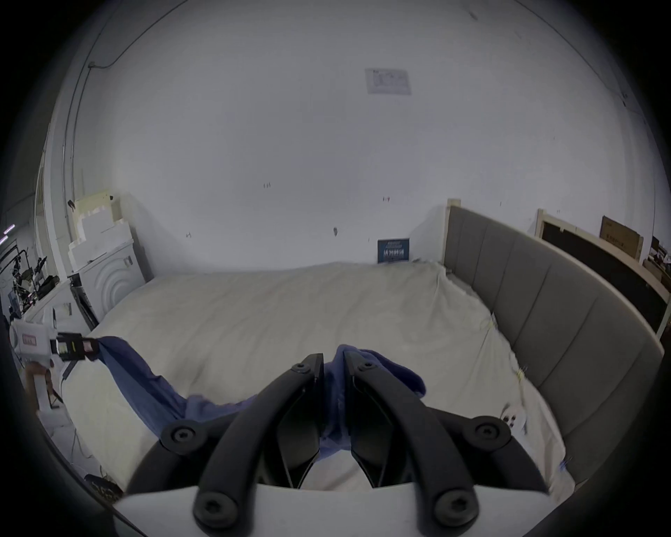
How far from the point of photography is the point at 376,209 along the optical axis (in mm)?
1013

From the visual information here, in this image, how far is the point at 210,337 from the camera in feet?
2.02

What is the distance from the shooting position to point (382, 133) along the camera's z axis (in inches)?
33.04

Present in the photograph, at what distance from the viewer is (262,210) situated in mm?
1039

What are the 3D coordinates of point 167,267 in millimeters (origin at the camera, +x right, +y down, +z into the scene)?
(-1373, -15, 1241)

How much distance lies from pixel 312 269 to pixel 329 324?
47.1cm

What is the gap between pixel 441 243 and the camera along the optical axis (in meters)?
1.05

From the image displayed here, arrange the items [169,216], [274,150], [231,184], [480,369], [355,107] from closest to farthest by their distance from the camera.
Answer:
1. [480,369]
2. [355,107]
3. [274,150]
4. [231,184]
5. [169,216]

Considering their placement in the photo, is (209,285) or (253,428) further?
(209,285)

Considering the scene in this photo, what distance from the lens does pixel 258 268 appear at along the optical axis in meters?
1.20

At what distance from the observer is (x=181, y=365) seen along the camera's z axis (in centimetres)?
48.1

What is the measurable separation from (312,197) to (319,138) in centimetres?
31.8

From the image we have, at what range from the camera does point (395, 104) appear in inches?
29.93

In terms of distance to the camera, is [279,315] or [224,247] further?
[224,247]

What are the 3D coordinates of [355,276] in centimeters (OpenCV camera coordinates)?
(9.4, 3.6, 96.6)

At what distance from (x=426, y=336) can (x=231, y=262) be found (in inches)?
46.33

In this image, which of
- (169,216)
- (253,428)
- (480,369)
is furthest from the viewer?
(169,216)

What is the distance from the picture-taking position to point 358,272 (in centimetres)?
99.4

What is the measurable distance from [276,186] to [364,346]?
2.928 ft

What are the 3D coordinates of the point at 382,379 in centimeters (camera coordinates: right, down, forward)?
(2.0, 4.7, 7.5)

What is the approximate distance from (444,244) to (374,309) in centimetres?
59.0

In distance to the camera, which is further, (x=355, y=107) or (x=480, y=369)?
(x=355, y=107)

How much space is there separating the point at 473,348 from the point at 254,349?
673mm
